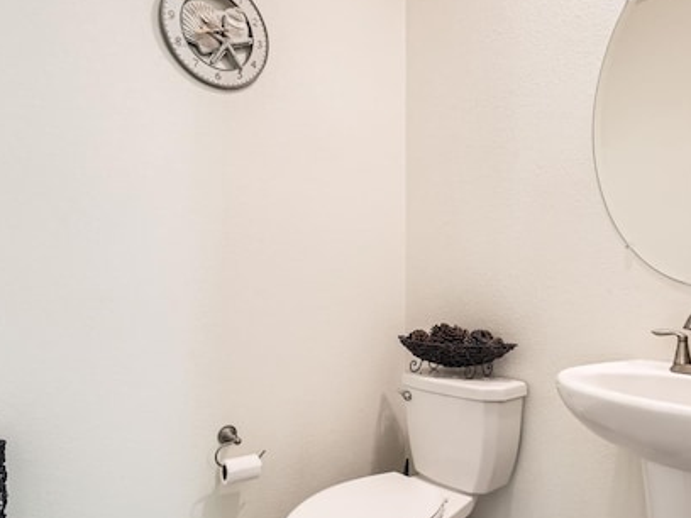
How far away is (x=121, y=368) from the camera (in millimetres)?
1304

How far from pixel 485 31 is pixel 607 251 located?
0.86m

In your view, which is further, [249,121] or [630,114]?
[249,121]

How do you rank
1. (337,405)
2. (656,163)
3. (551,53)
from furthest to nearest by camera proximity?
(337,405) → (551,53) → (656,163)

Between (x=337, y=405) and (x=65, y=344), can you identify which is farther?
(x=337, y=405)

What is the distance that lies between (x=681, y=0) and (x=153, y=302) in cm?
158

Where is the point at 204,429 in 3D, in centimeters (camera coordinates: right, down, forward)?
(-41, 50, 141)

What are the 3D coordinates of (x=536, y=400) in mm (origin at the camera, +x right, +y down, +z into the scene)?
(590, 436, 1391)

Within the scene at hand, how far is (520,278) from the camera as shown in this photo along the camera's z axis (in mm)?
1447

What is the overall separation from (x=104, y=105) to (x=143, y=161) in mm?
160

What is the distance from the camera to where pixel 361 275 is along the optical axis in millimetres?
1763

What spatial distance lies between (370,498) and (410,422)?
0.30 meters

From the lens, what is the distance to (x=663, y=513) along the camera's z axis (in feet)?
3.00

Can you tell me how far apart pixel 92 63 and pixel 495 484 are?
5.33 ft

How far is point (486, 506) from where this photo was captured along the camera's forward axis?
5.00 ft

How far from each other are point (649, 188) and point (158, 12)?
1.41 m

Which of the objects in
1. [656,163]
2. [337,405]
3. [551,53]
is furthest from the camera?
[337,405]

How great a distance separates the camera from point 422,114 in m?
1.83

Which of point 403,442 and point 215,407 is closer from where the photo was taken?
point 215,407

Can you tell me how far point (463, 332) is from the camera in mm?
1469

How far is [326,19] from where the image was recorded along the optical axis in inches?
67.9

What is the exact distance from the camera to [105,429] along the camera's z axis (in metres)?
1.28

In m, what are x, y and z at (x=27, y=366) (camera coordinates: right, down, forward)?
(-0.76, 0.26, 1.20)
